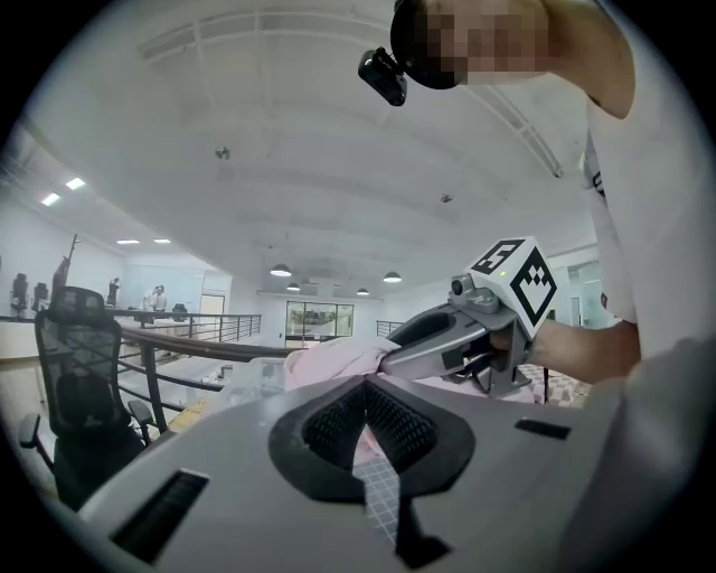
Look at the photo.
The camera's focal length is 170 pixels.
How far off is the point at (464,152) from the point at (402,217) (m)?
They're about 2.06 meters apart.
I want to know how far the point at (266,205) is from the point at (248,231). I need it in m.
About 1.40 meters apart.
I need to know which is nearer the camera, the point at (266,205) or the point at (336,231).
It looks like the point at (266,205) is nearer.
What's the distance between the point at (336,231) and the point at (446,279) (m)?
About 3.22 meters, straight-line.
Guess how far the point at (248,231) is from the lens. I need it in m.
4.21 meters, roughly.
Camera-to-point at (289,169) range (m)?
It's 2.49 meters away.
